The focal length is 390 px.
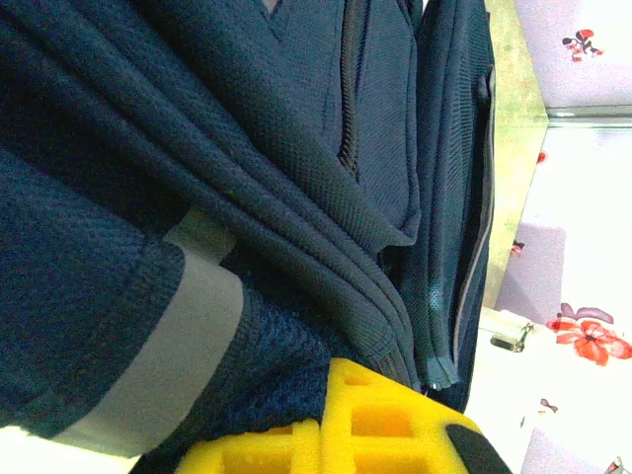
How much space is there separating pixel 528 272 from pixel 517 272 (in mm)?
18

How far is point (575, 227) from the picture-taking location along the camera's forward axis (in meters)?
0.649

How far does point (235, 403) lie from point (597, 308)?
71.1cm

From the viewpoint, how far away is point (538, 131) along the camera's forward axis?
2.121 ft

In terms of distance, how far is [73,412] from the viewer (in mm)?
49

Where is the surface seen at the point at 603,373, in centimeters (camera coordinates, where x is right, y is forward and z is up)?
(43.3, 57.8, -20.6)

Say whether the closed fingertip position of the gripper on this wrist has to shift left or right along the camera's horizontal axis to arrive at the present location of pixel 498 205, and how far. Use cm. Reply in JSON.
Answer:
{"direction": "right", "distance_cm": 26.3}

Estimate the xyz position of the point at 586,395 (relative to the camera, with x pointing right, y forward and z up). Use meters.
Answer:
(0.411, 0.585, -0.242)

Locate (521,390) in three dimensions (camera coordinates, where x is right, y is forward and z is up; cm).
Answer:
(24.9, 46.5, -18.6)

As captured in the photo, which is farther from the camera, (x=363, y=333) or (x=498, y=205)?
(x=498, y=205)

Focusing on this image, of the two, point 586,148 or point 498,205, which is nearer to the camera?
point 498,205

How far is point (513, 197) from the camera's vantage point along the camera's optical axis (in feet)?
1.982

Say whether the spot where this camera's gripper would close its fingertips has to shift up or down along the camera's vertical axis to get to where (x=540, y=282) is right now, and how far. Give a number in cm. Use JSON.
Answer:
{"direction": "down", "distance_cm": 5.0}

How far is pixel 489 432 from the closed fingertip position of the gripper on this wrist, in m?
0.459

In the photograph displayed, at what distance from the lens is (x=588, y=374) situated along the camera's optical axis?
0.589 m

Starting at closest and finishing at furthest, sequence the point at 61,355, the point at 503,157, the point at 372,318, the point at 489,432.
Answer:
the point at 61,355
the point at 372,318
the point at 489,432
the point at 503,157

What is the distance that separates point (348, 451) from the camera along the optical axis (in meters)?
0.056

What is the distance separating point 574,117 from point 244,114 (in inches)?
30.90

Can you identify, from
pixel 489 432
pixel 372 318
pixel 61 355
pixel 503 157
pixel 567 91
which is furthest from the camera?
pixel 567 91

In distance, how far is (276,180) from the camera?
0.239 ft

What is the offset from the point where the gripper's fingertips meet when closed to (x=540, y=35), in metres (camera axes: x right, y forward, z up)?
(0.307, 0.432, 0.307)

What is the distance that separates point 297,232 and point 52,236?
0.041m

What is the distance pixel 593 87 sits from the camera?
0.599 m

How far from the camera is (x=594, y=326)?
599 millimetres

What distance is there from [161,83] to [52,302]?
0.034 m

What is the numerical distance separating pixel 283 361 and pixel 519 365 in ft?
1.583
